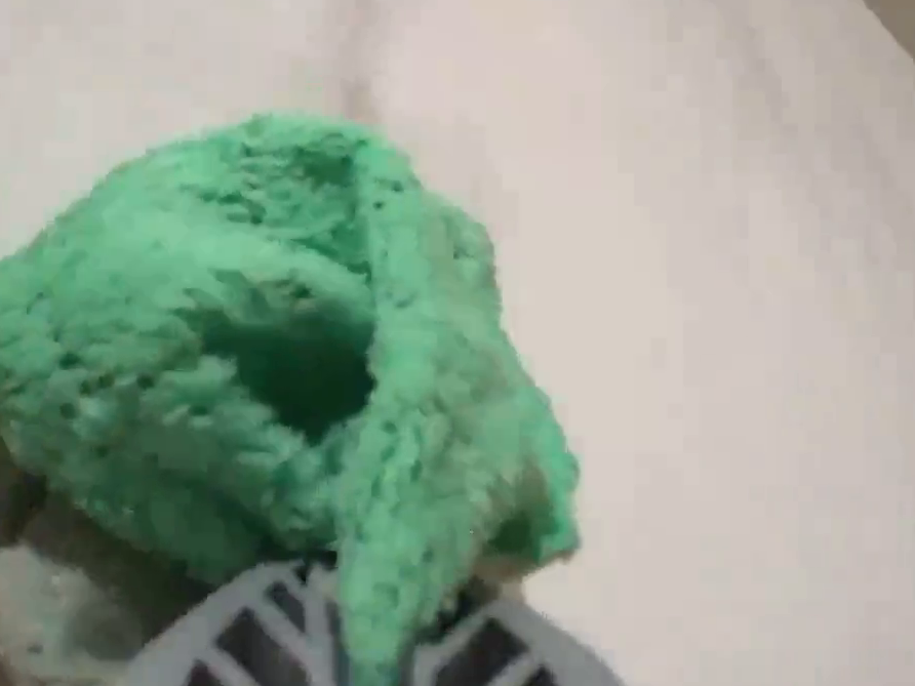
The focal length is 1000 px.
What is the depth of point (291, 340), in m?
0.107
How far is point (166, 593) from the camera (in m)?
0.116
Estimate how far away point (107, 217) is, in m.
0.114
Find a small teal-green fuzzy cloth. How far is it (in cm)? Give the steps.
Pixel: (253, 357)
Edge pixels: (85, 197), (490, 557)
Apparent span = sqrt((490 - 85)^2 + (557 - 197)^2) = 542 px
Actual span ≈ 6.1 cm
Distance from the camera = focal length * actual span / apparent span = 1000 * 6.1 / 542 = 11.3 cm
